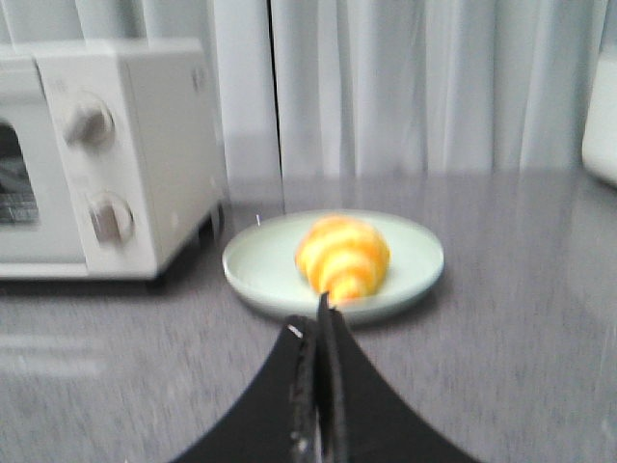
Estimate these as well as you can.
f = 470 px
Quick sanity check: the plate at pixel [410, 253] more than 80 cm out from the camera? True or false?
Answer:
false
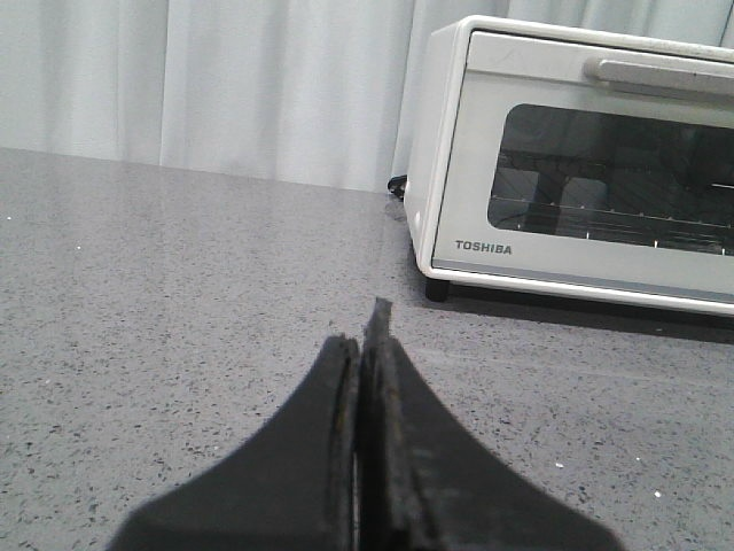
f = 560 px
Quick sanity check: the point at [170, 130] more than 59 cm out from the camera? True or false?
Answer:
true
